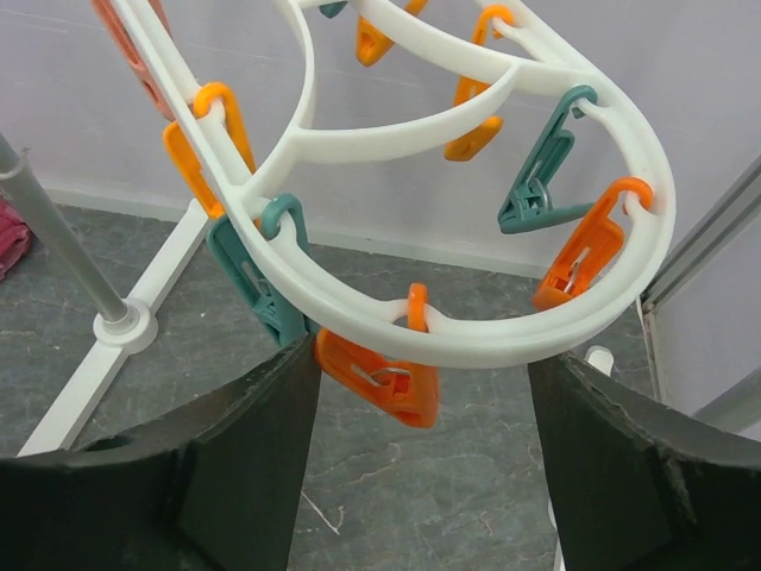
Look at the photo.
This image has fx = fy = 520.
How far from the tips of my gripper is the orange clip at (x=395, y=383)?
1.4 cm.
